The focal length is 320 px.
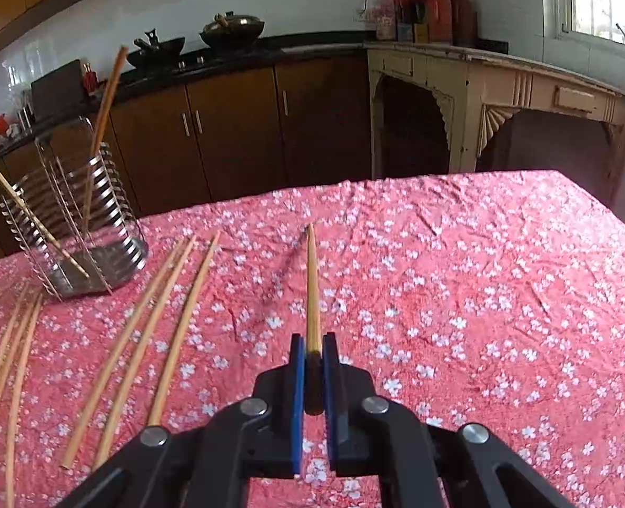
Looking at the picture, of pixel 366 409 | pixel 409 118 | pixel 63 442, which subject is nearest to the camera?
pixel 366 409

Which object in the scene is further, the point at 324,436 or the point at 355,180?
the point at 355,180

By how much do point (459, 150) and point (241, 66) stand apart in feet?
3.065

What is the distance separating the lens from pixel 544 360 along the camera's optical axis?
18.3 centimetres

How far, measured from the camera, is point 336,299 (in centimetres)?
25.6

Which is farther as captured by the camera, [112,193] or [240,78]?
[240,78]

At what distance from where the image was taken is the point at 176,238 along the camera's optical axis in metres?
0.341

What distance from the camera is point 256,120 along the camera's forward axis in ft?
4.192

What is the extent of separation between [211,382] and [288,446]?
155 mm

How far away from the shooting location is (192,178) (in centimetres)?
137.8

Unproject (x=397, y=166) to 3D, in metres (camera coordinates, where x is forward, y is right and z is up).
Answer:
(1.105, 0.305, 0.315)

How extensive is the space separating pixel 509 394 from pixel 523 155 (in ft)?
3.909

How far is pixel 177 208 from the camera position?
4.772 ft

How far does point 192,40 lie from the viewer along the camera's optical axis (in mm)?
1412

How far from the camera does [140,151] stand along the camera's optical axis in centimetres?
124.4

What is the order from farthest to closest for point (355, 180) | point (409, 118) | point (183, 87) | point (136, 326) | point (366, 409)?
point (355, 180), point (409, 118), point (183, 87), point (136, 326), point (366, 409)

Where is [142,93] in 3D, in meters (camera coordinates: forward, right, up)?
(1.098, -0.708, 0.676)

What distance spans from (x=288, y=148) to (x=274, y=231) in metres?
1.134

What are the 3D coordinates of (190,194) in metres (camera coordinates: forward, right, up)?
(1.424, -0.570, 0.282)

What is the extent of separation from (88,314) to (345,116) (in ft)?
4.293

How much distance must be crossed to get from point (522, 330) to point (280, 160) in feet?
4.355

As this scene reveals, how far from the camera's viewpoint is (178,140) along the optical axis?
1.259 metres
